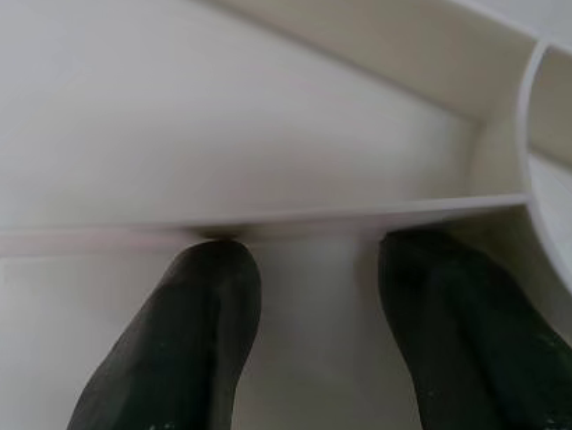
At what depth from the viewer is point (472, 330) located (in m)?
0.067

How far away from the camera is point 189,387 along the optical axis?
6.0 cm

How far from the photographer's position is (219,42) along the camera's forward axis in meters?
0.125

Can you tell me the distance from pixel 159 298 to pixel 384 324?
49 millimetres

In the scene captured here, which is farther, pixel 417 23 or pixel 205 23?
pixel 205 23

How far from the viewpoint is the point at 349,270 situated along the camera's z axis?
11.4cm

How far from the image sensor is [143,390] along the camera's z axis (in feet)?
0.196

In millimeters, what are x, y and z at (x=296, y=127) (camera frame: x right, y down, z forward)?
(2, -18, 119)

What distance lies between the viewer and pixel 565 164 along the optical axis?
0.358ft

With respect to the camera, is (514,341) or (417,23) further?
(417,23)

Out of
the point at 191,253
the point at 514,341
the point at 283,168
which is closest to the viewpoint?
the point at 514,341

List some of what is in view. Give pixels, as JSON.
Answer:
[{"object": "thin rib", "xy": [28, 235]}, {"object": "curved socket wall", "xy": [555, 235]}]

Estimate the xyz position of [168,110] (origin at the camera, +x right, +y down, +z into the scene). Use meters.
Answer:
(-0.026, -0.023, 0.123)

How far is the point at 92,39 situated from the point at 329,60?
2.16 inches

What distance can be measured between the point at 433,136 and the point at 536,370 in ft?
0.203

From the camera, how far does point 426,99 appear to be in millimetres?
116

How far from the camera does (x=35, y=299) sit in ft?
0.395
